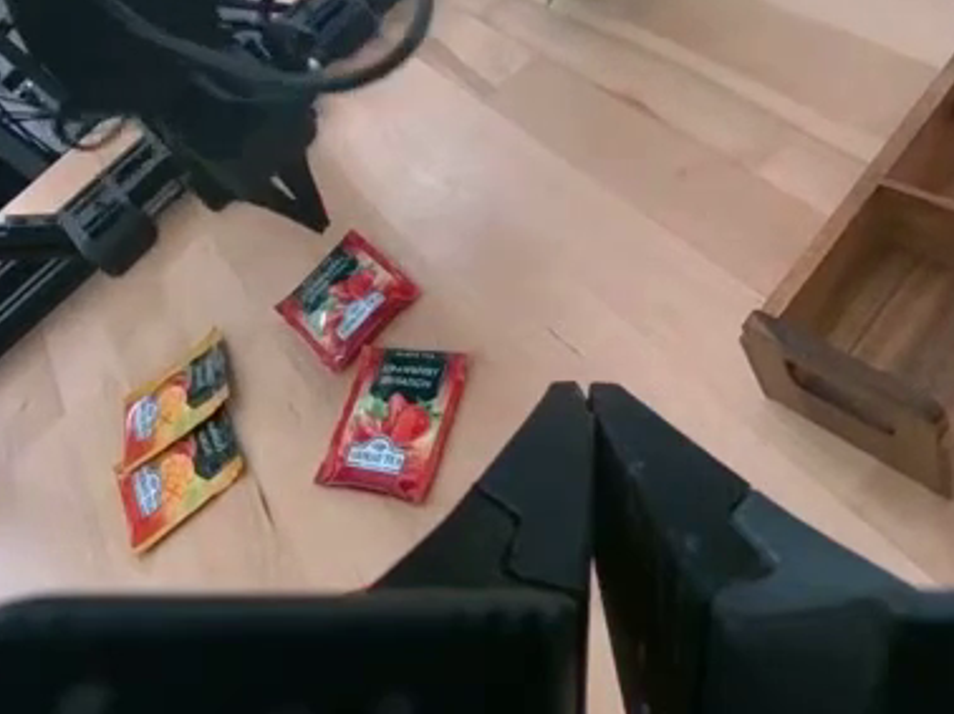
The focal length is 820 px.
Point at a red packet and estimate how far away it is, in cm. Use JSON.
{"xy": [405, 399], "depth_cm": 40.7}
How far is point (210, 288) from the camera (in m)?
0.534
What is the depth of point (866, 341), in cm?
31.8
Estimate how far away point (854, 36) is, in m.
0.414
